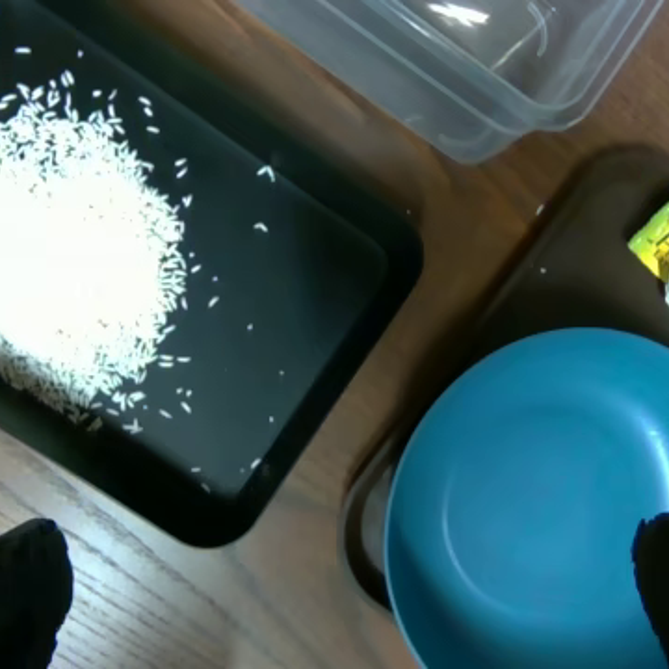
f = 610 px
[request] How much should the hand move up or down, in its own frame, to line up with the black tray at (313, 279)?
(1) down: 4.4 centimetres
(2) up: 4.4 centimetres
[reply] 1
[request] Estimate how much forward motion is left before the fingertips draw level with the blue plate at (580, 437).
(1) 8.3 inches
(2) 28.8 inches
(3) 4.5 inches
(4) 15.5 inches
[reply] 1
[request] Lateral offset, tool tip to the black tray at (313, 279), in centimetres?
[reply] left: 1.9 centimetres
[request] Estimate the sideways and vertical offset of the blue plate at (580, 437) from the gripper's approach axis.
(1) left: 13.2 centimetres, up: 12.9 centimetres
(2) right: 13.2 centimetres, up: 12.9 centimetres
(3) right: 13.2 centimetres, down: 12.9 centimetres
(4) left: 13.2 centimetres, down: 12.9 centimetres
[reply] 3
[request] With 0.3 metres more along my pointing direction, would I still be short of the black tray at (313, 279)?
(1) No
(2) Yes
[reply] 1
